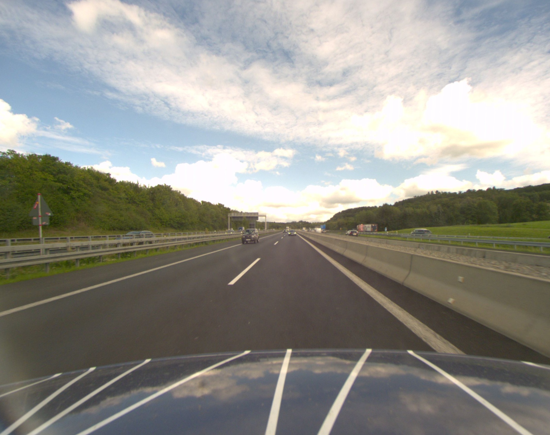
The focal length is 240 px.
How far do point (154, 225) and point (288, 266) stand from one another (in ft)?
167

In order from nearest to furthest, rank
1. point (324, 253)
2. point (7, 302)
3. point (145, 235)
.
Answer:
point (7, 302) < point (324, 253) < point (145, 235)

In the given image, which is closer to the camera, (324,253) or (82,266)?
(82,266)

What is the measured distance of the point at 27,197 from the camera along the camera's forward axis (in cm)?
3061

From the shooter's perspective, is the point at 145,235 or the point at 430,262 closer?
the point at 430,262

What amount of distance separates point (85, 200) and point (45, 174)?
21.2 ft

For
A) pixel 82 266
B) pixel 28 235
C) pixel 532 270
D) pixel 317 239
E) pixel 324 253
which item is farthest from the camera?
pixel 28 235

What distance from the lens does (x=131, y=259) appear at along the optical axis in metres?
14.2

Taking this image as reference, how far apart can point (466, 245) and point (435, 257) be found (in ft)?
69.3

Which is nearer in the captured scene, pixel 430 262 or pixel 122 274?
pixel 430 262

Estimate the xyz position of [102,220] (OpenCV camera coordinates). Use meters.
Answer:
(-28.53, 0.70, 41.21)

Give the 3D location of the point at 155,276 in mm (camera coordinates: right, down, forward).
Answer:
(-4438, 2228, 9017)

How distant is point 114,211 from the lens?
44344 millimetres

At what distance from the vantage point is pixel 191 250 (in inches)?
789

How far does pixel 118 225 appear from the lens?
42824 millimetres

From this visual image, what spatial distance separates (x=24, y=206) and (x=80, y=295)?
34.2m

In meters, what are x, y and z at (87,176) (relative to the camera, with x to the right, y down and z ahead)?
(-33.13, -7.15, 44.61)

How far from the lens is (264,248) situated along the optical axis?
20084 millimetres

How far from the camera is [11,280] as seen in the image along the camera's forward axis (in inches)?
352

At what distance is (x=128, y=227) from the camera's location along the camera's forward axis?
45175mm

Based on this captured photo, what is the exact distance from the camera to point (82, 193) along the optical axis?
39.6 metres

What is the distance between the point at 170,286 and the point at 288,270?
426cm

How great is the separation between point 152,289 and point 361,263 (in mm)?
7547
